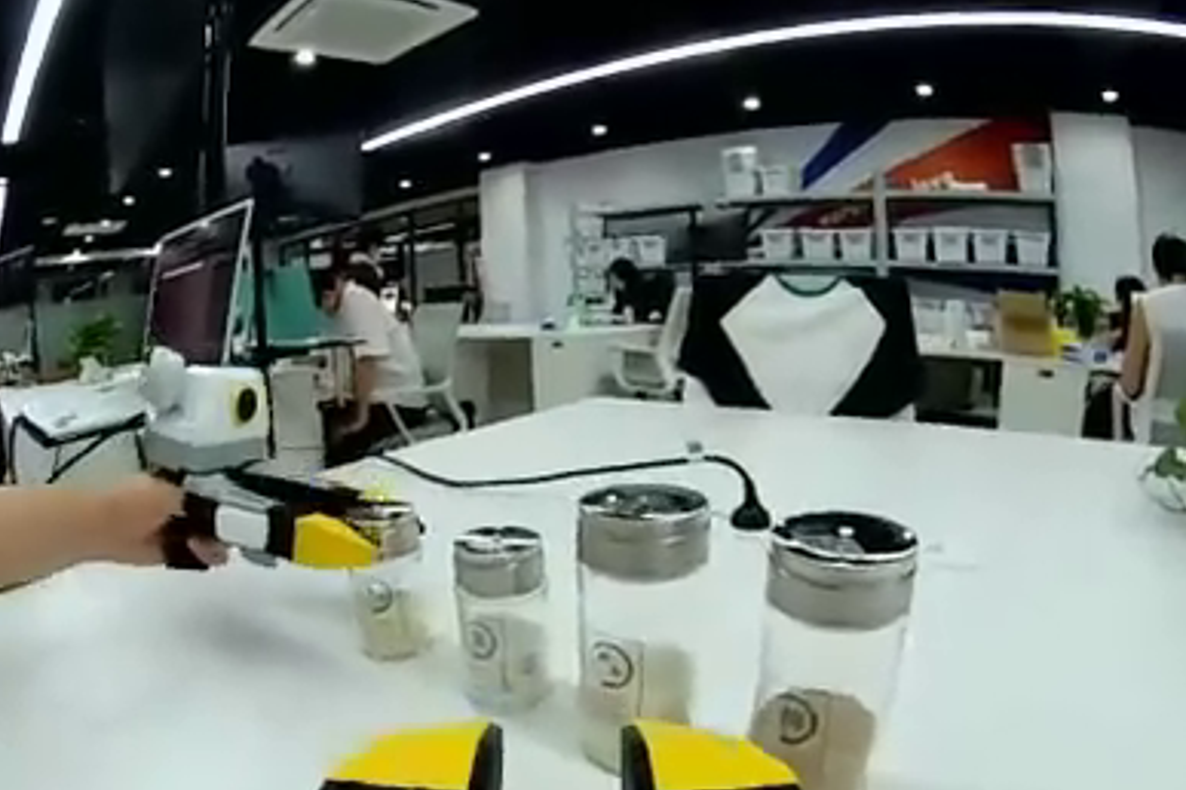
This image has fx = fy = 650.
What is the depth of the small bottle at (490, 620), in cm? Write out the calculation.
Real size ≈ 4.0 cm
Endpoints: (461, 620), (543, 620)
Apparent size = 543 − 461 = 82 px
Distance from the camera = focal length × real size / apparent size = 650 × 4.0 / 82 = 31.7 cm
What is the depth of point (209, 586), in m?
0.458
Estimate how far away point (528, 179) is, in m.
5.777
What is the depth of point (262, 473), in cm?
39.1
